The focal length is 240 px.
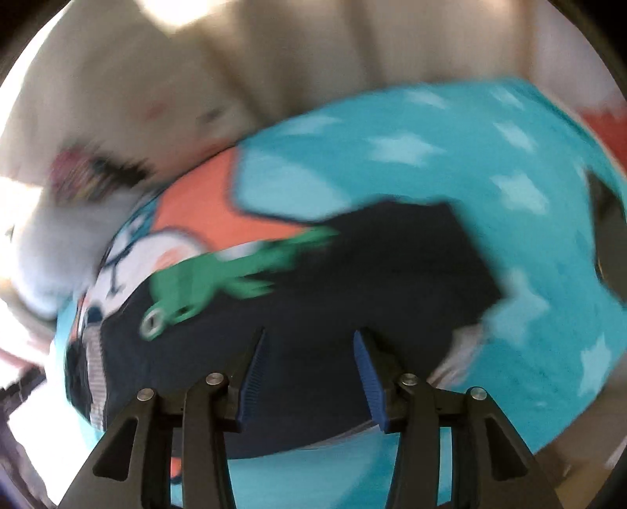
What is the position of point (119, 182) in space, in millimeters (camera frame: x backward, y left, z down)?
(-200, 226, -105)

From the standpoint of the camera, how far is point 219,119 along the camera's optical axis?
214 mm

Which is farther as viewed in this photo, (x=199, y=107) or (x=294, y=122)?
(x=294, y=122)

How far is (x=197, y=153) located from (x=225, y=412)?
272 mm

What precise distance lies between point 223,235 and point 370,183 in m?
0.142

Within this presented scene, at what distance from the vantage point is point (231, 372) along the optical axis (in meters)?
0.081

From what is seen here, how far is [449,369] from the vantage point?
112 mm

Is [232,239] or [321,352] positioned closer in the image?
[321,352]

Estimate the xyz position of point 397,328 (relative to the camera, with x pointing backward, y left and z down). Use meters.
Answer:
(-0.124, -0.047, 0.032)

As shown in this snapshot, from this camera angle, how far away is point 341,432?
0.113 metres

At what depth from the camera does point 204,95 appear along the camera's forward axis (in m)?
0.178

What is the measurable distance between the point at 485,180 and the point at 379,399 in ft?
0.711

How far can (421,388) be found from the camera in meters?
0.068

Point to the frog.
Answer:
[220,274]

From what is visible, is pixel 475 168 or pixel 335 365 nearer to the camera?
pixel 335 365

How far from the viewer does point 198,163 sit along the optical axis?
0.824 feet

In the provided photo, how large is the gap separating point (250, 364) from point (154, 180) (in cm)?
27.1

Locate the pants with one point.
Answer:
(352, 282)

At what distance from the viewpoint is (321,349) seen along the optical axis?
0.133 metres
